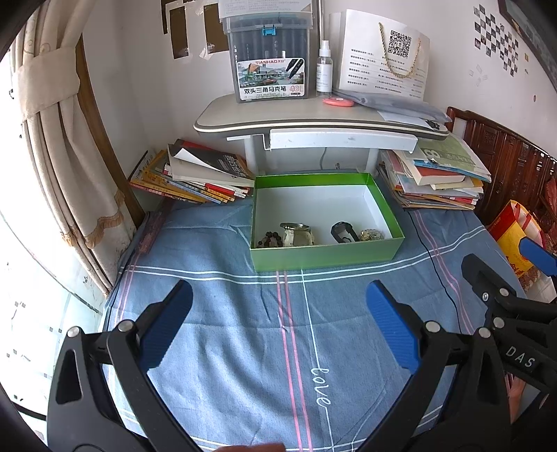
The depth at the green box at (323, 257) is 364 millimeters.
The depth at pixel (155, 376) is 240 millimeters.
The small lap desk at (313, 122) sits 278 millimeters from the camera.
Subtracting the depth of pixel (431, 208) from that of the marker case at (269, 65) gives -155 millimeters.
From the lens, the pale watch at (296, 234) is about 429 millimeters away.
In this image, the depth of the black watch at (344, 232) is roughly 443 millimeters.
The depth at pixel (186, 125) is 509 millimeters.
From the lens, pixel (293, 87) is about 346 millimeters away.
